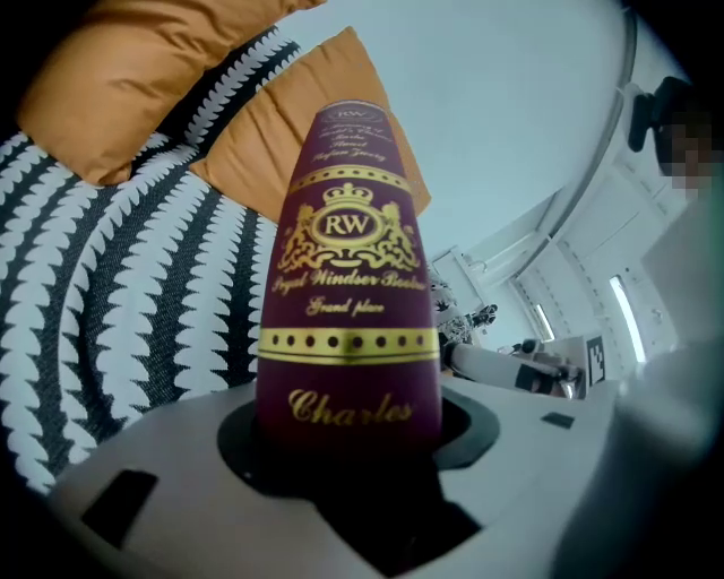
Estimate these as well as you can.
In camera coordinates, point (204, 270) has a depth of 13.8 centimeters.
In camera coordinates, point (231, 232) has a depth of 18.6 centimeters.
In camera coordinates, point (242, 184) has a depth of 20.4 centimeters.
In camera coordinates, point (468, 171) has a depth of 60.9 centimeters.
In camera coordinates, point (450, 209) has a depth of 82.2 centimeters.
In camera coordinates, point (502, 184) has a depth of 72.9 centimeters.
